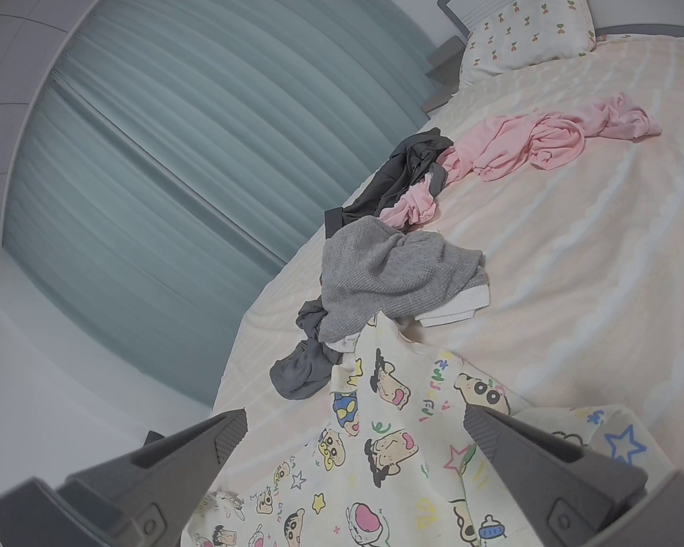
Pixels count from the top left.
### I need to know which is nearer the camera, the spot at (313,96) or the spot at (449,196).
The spot at (449,196).

### The spot at (189,130) further away than the spot at (301,501)? Return a boolean.
True

### Measure how far the spot at (313,96) and the spot at (449,196) are from each other. Answer in centimeters. A rough figure will do.
118cm.

### How far is the spot at (483,217) located from the spot at (220,221) in centimeters? A rough figure will do.
141cm.

